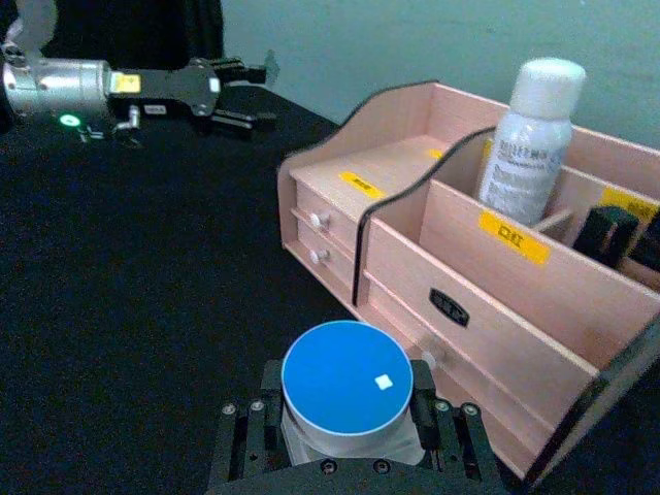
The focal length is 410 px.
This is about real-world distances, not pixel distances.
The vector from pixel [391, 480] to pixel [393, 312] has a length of 21.2 cm.
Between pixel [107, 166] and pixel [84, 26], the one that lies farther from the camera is pixel [84, 26].
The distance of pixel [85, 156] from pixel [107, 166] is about 5.8 cm.
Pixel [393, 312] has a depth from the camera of 30.8 cm.
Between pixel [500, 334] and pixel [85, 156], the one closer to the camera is pixel [500, 334].
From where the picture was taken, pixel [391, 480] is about 9.9 cm away.
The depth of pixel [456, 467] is 11.5 cm.
